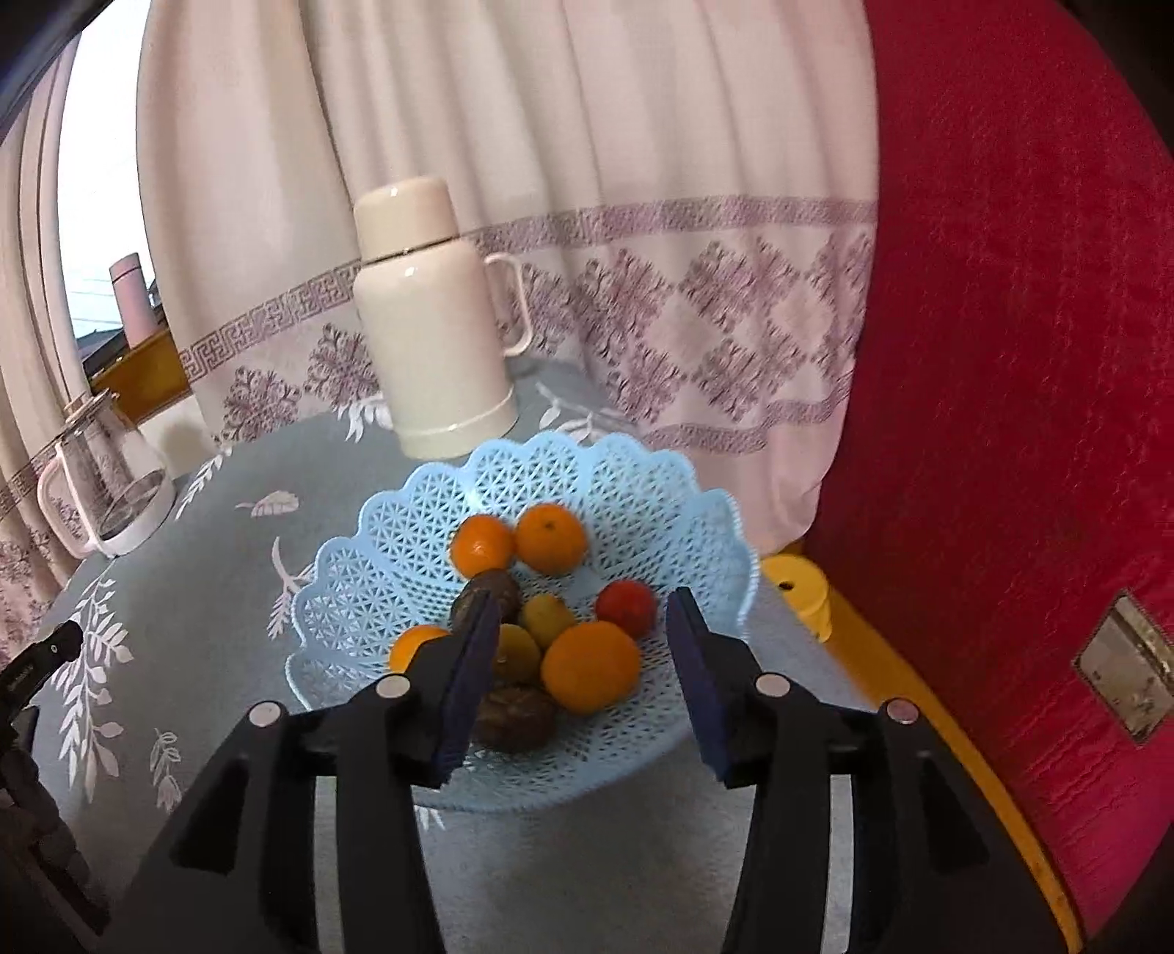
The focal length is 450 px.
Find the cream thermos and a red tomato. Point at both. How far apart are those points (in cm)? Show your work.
Cream thermos: pixel (434, 323), depth ≈ 33.8 cm
Red tomato: pixel (626, 607), depth ≈ 20.0 cm
Gap in the image plane ≈ 23.5 cm
Depth gap = 33.8 - 20.0 = 13.8 cm
Distance = sqrt(gap in the image plane^2 + depth gap^2) = sqrt(23.5^2 + 13.8^2) = 27.3 cm
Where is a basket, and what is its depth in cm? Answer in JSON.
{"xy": [588, 485], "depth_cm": 26.9}
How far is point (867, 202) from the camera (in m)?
0.667
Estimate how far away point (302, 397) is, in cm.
56.7
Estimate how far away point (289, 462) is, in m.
0.432
